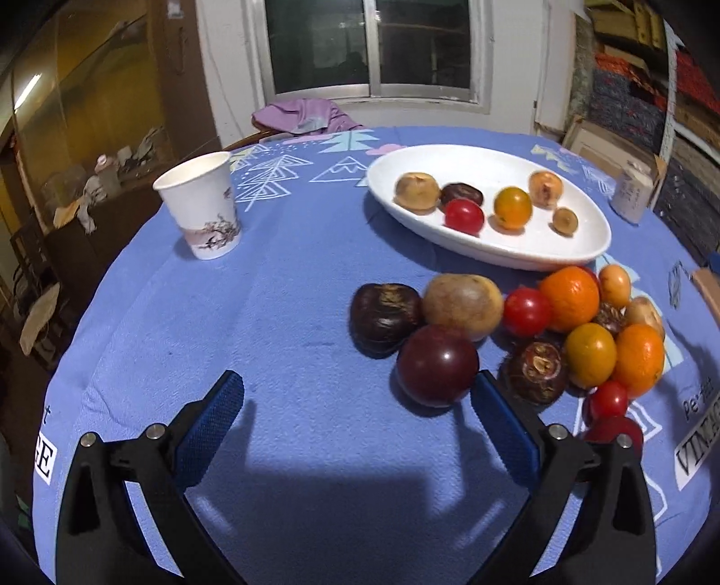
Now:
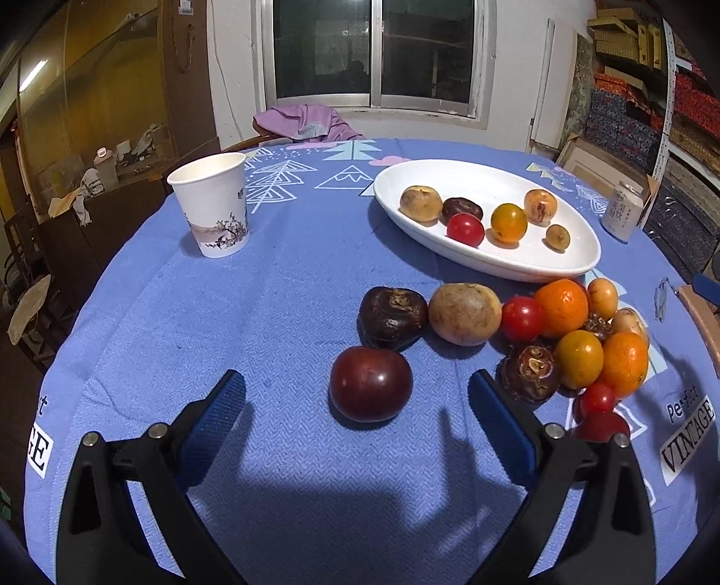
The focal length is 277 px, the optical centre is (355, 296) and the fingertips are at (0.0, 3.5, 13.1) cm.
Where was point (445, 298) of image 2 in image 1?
[437, 288]
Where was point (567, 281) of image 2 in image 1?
[575, 268]
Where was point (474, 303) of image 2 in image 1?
[469, 293]
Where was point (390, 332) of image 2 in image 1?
[382, 332]
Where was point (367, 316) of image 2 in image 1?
[356, 316]
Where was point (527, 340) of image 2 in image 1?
[532, 336]
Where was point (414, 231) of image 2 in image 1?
[409, 220]
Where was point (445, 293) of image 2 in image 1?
[438, 283]
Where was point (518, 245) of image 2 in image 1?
[523, 231]
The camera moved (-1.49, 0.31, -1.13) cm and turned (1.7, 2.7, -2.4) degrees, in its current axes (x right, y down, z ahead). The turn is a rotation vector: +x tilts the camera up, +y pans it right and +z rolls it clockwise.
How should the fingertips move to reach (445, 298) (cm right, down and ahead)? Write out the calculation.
In image 1: (437, 288)
Lens distortion: small
Without the rotation = (437, 288) rotated by (-1.7, -2.7, 2.4) degrees = (423, 299)
Disparity in x = 423 - 445 = -22 px
Pixels from centre = 423 - 355 = 68 px
Depth = (focal length * move right - pixels from centre * move ahead) / disparity = (277 * (-1.49) - 68 * (-1.13)) / (-22) = (-412.73 - (-76.84)) / (-22) = -335.89 / (-22) = 15.3 cm
Right of the camera: about 5.2 cm
Down from the camera: about 0.1 cm
Offset = (right, down, depth) - fingertips = (5.2, 0.1, 15.3) - (0.0, 3.5, 13.1) = (5.2, -3.4, 2.2) cm
Between the fingers? no
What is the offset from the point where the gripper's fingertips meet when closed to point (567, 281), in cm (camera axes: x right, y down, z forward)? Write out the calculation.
In image 1: (575, 268)
Lens distortion: large, but it has little effect on this depth
Without the rotation = (575, 268) rotated by (-1.7, -2.7, 2.4) degrees = (555, 286)
Disparity in x = 555 - 567 = -12 px
Pixels from centre = 555 - 355 = 200 px
Depth = (focal length * move right - pixels from centre * move ahead) / disparity = (277 * (-1.49) - 200 * (-1.13)) / (-12) = (-412.73 - (-226)) / (-12) = -186.73 / (-12) = 15.6 cm
Right of the camera: about 15.2 cm
Down from the camera: about -1.1 cm
Offset = (right, down, depth) - fingertips = (15.2, -1.1, 15.6) - (0.0, 3.5, 13.1) = (15.2, -4.6, 2.5) cm
Between the fingers? no
